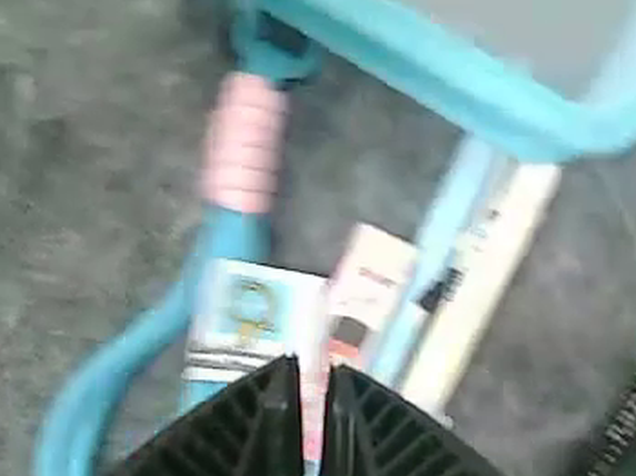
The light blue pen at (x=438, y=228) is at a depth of 22.0 centimeters.
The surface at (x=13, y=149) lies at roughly 21.5 centimeters from the camera.
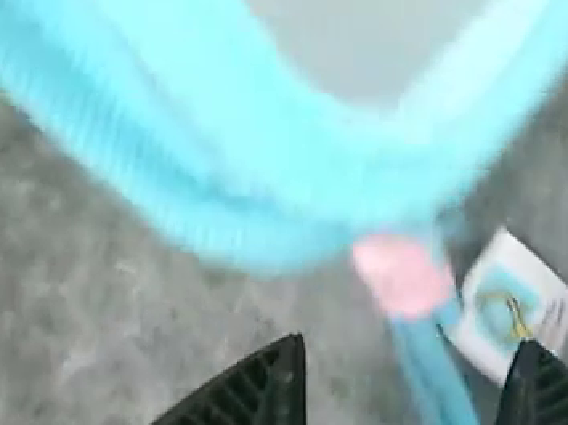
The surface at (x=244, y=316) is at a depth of 15.9 centimeters.
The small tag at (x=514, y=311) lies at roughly 15.8 centimeters from the camera.
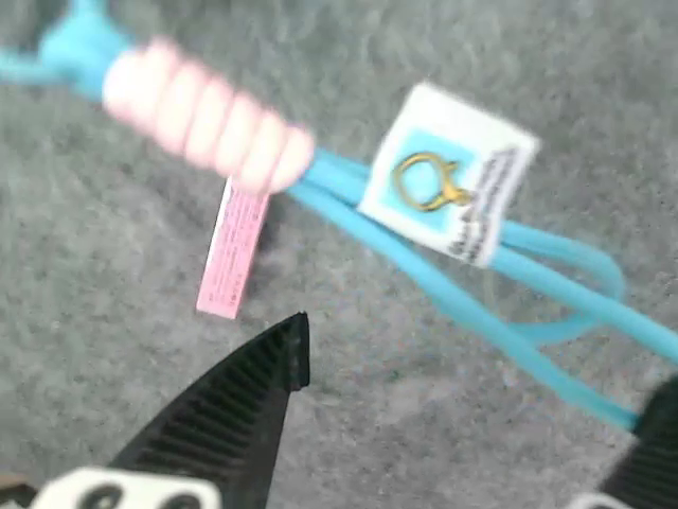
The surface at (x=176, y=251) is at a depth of 19.3 centimeters.
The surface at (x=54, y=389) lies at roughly 20.7 centimeters from the camera.
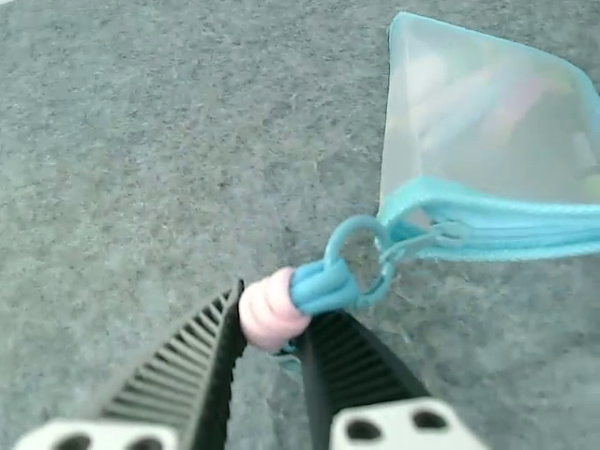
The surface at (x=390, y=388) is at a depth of 8.6 centimeters.
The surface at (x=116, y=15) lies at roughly 26.7 centimeters from the camera.
